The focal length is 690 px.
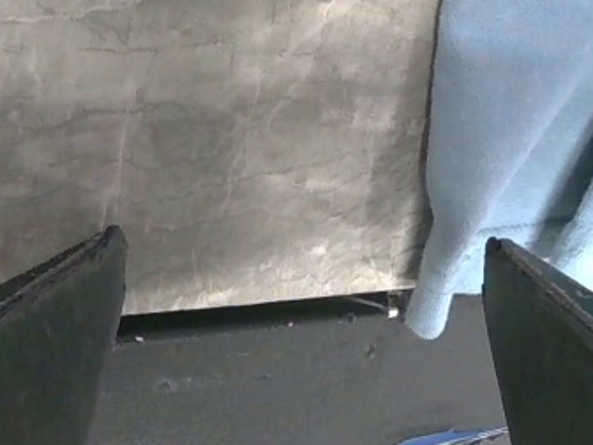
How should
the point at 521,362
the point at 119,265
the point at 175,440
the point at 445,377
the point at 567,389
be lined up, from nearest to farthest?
the point at 567,389
the point at 521,362
the point at 119,265
the point at 175,440
the point at 445,377

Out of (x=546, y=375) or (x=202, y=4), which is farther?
(x=202, y=4)

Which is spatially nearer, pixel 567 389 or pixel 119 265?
pixel 567 389

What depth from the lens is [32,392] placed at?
0.109m

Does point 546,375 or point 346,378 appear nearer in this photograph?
point 546,375

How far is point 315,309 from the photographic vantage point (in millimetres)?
193

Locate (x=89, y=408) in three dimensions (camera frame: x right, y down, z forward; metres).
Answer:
(-0.039, 0.035, 0.135)

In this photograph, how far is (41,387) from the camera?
0.368 feet

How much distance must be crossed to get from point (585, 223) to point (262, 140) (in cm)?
10.2

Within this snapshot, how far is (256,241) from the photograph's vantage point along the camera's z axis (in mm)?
170

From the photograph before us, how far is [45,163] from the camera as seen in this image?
13.7cm

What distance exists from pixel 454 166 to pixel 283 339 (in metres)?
0.066

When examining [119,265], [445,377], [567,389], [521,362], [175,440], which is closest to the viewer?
[567,389]

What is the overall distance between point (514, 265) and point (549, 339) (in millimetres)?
23

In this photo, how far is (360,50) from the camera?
0.490 feet

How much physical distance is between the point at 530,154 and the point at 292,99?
7.0 centimetres

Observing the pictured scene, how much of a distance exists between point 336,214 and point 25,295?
86 mm

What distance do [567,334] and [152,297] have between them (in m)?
0.101

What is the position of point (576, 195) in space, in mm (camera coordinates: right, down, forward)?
(81, -8, 195)

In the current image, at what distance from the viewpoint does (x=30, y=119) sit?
0.131 metres

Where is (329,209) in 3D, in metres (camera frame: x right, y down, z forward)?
(0.008, -0.004, 0.173)

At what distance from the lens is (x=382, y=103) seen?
0.525ft

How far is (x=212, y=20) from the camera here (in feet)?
0.435
